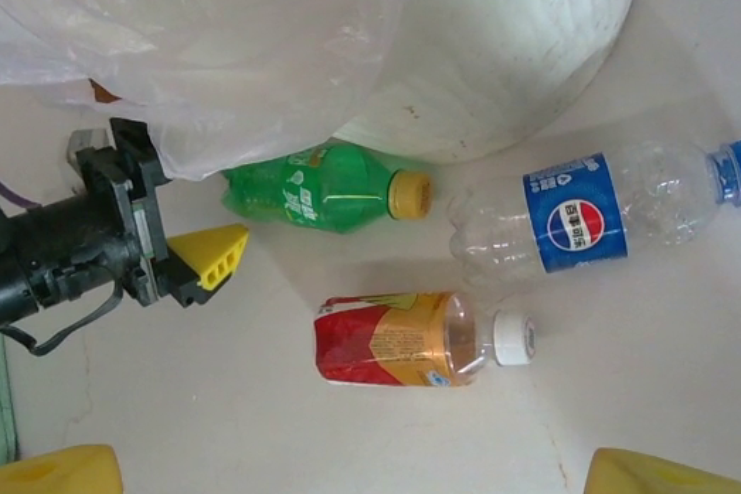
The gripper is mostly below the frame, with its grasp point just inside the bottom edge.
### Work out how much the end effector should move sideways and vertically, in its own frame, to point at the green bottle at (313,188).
0.025 metres to the left, 0.040 metres down

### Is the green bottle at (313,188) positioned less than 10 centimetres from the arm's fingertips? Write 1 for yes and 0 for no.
0

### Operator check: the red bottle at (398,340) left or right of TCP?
Right

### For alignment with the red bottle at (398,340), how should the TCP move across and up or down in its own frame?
0.027 metres to the right, 0.108 metres down

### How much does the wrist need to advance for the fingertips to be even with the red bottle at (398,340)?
0.205 metres

